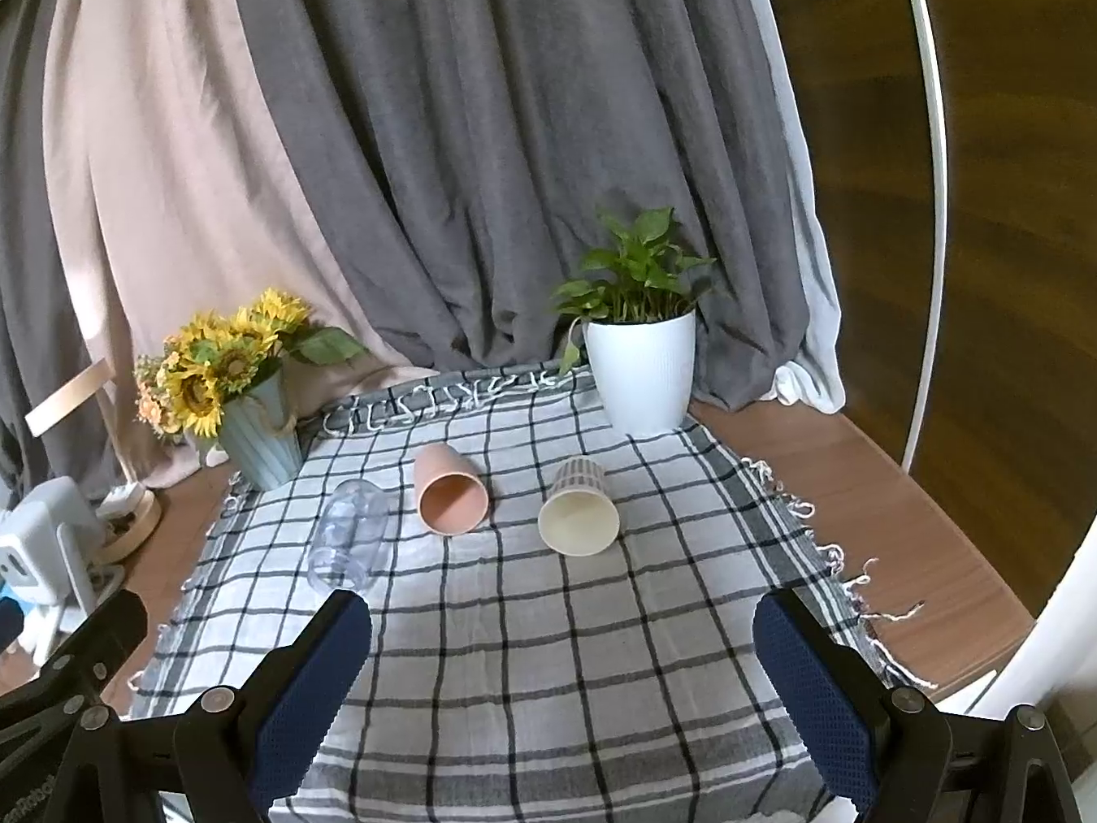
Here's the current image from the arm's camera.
Q: Which way along the image's horizontal axis does the potted plant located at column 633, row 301 need to go to meet the pink cup located at column 453, row 500? Reply with left or right.
A: left
Q: In the image, going from the white paper cup located at column 578, row 521 to the potted plant, is the direction up or down?
A: up
Q: At a 9 centimetres opening, is the pink cup located at column 453, row 500 narrow enough for the gripper fingers? Reply YES or NO.
A: YES
Q: If the checked cloth located at column 538, row 701 were pushed to the pink cup located at column 453, row 500, would it move closer to the viewer or farther from the viewer?
A: farther
Q: For the checked cloth located at column 538, row 701 to reach the potted plant, which depth direction relative to the camera is needed: farther or closer?
A: farther
